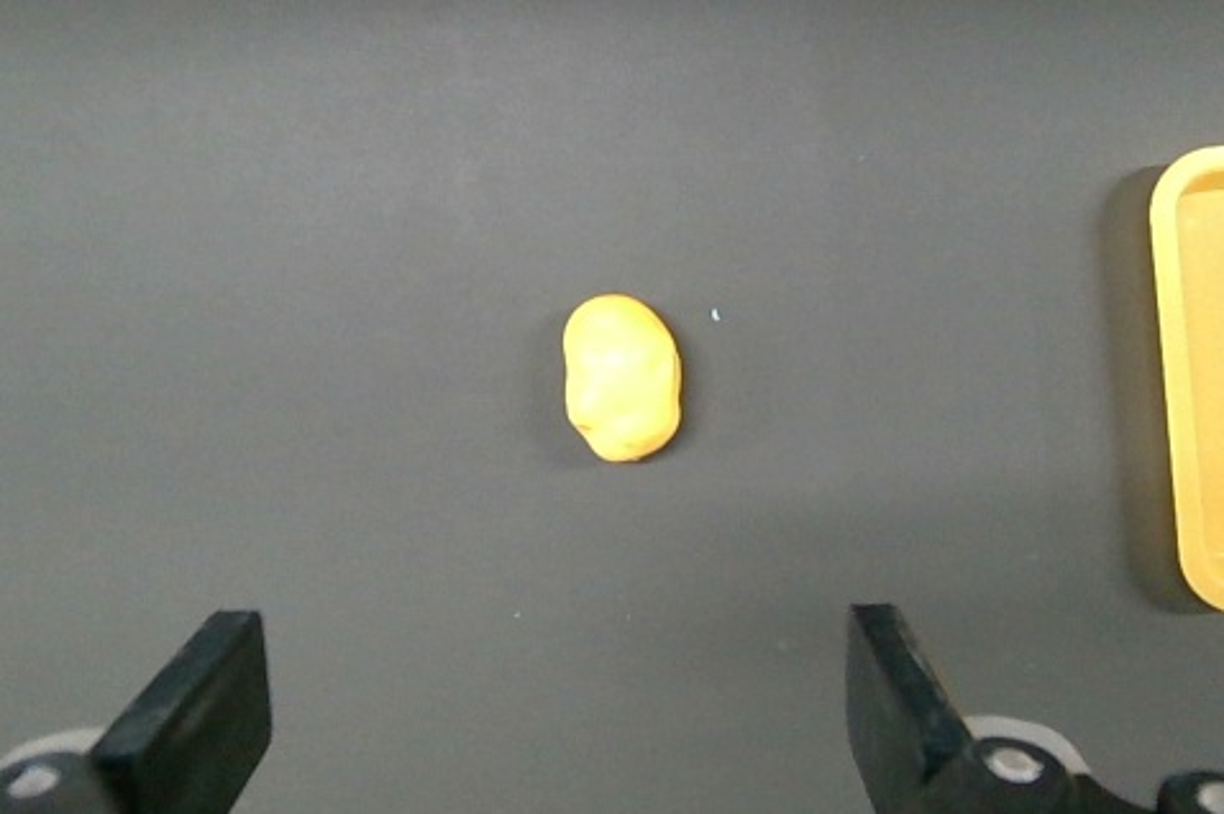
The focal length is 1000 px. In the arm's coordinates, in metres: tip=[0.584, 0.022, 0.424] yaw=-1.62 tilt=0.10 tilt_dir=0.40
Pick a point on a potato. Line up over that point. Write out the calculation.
Potato: pixel (620, 377)
Spot straight below the gripper: (638, 414)
Offset right in the image ≈ -0.009 m
Offset up in the image ≈ 0.021 m
Image right, in the arm's axes = (cos(yaw), sin(yaw)) = (cos(-1.62), sin(-1.62)) = (-0.049, -0.999)
Image up, in the arm's axes = (-sin(yaw), cos(yaw)) = (0.999, -0.049)
Move = offset right × image right + offset up × image up = -0.009 × (-0.049, -0.999) + 0.021 × (0.999, -0.049) = (0.021, 0.008) m
Target = tip + move = (0.584, 0.022) + (0.021, 0.008) = (0.605, 0.030) m
Distance to move = √(0.021² + 0.008²) = 0.022 m
Lined up before the move (within 0.02 m)? 0.022 ≥ 0.02, so no
